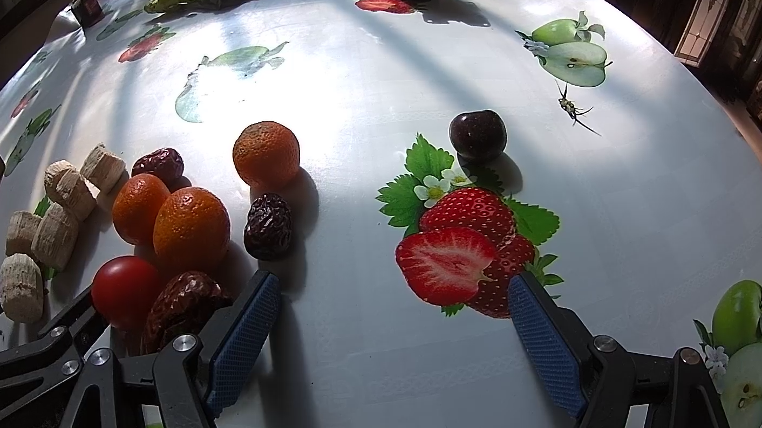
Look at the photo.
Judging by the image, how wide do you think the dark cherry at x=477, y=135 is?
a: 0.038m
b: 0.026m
b
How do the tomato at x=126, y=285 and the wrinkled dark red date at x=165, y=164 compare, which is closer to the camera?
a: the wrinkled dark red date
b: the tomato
b
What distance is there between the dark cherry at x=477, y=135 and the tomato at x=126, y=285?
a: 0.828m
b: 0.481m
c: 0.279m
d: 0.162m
d
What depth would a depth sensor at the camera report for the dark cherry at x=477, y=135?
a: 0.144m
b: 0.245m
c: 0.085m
a
